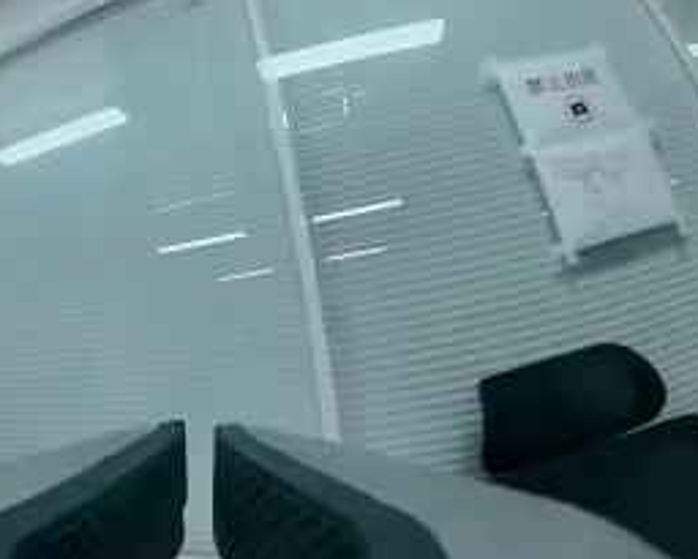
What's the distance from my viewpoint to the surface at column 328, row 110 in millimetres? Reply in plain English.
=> That's 1002 millimetres.
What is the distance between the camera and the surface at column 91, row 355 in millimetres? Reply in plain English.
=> Roughly 895 millimetres from the viewpoint.
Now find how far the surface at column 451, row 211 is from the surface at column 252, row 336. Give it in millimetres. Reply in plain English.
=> It's about 521 millimetres.
